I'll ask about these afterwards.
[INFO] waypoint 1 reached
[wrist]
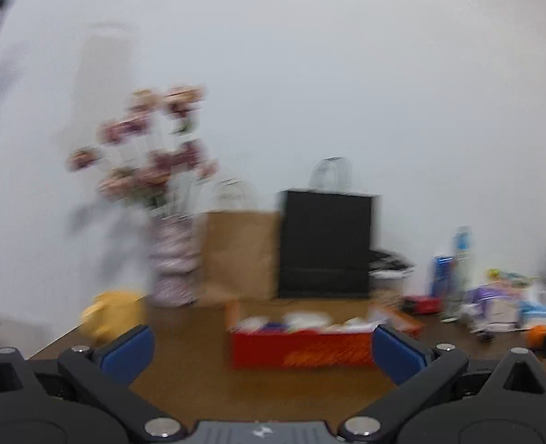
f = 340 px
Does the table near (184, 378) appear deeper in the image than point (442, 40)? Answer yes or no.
No.
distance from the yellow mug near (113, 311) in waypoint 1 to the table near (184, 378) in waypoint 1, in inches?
Close to 8 inches.
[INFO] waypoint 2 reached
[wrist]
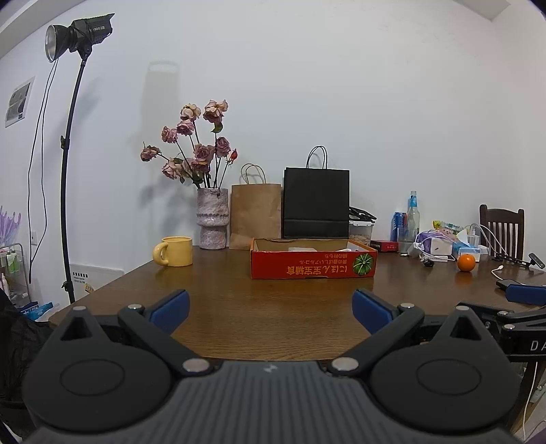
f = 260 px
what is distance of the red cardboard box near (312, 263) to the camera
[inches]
The red cardboard box near (312, 263) sits about 24 inches away.
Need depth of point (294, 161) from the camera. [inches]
Approximately 42 inches.
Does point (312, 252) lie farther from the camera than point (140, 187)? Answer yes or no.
No.
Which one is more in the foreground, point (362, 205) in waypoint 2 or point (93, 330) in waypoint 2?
Point (93, 330) in waypoint 2 sits closer.
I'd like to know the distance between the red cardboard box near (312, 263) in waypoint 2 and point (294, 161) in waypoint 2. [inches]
Somewhere around 23 inches.
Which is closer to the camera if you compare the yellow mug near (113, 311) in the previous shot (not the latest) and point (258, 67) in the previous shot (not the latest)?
It's the yellow mug near (113, 311) in the previous shot (not the latest).
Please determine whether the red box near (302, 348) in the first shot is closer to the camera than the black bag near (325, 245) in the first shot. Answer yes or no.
Yes.
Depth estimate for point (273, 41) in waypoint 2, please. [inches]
Roughly 39 inches from the viewpoint.
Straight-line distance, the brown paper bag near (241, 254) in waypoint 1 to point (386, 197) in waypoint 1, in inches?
Around 18 inches, point to point.
